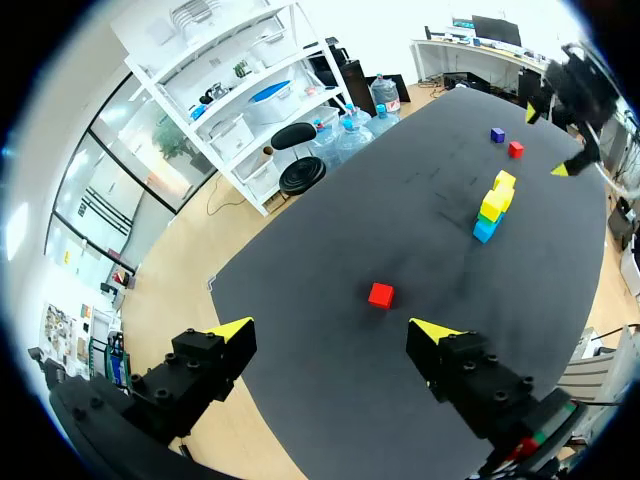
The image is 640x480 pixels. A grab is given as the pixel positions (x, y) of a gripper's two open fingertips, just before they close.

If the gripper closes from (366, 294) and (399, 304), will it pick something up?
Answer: Yes

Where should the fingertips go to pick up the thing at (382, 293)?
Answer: [[367, 294], [398, 302]]

